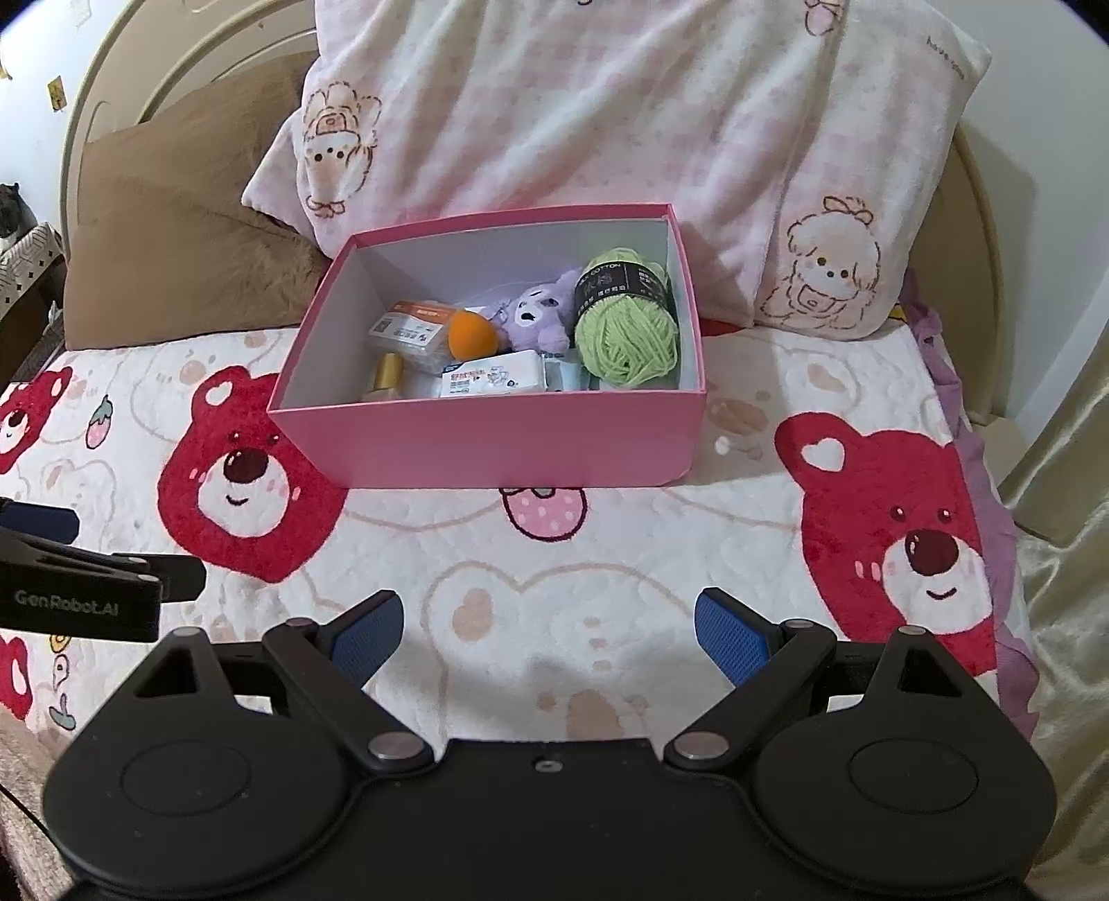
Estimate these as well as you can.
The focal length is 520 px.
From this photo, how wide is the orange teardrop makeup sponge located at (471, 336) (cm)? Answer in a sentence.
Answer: Width-wise, the orange teardrop makeup sponge located at (471, 336) comes in at 4.1 cm.
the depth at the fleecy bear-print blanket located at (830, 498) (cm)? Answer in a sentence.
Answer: The fleecy bear-print blanket located at (830, 498) lies at roughly 34.5 cm from the camera.
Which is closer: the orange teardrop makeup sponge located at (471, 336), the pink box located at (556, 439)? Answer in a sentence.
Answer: Measured from the camera, the closer of the orange teardrop makeup sponge located at (471, 336) and the pink box located at (556, 439) is the pink box.
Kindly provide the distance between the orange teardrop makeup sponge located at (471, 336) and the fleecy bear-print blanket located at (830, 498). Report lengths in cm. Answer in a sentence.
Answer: The 3D distance between the orange teardrop makeup sponge located at (471, 336) and the fleecy bear-print blanket located at (830, 498) comes to 30.6 cm.
